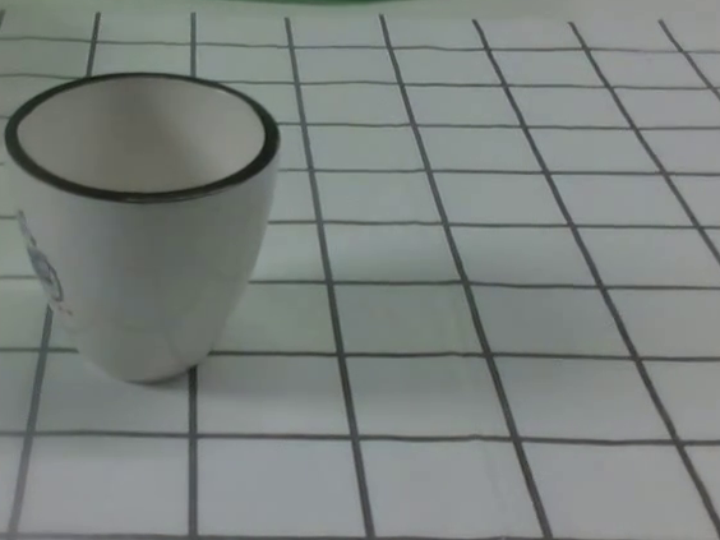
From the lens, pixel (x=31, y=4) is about 563 mm away.
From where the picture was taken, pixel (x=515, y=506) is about 319 mm away.
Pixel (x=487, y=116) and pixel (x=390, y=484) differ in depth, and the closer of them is pixel (x=390, y=484).
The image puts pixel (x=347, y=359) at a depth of 364 mm.
